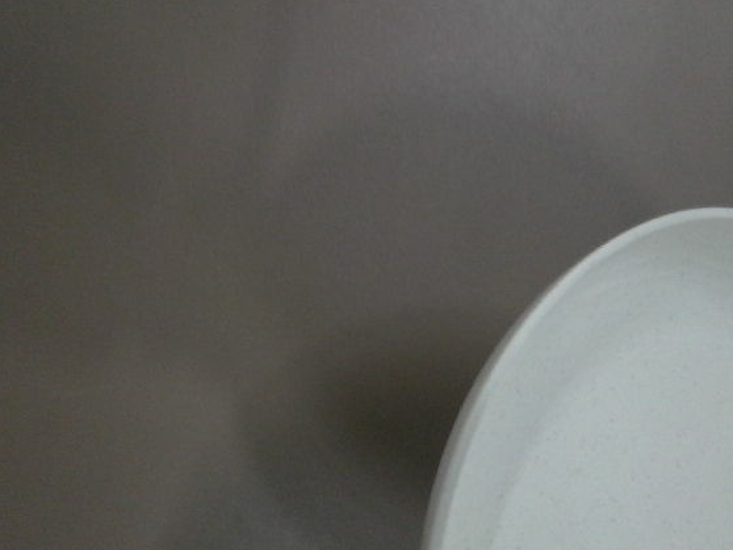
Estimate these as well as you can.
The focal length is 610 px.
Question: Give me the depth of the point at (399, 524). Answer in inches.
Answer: 8.7 inches

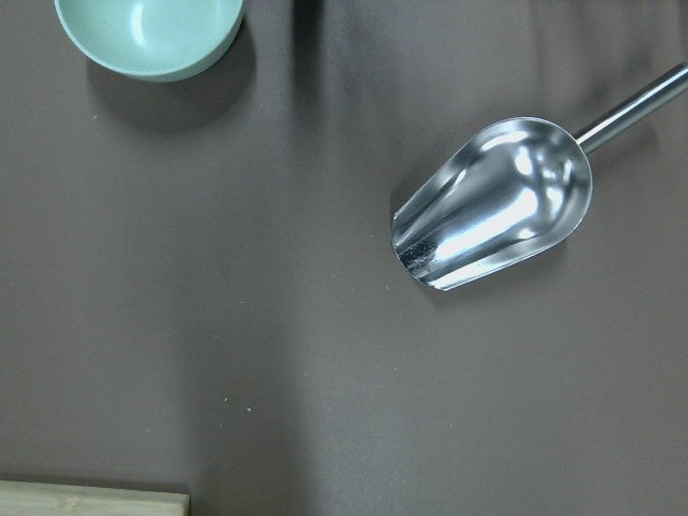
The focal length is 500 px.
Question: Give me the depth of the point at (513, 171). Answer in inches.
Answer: 14.1 inches

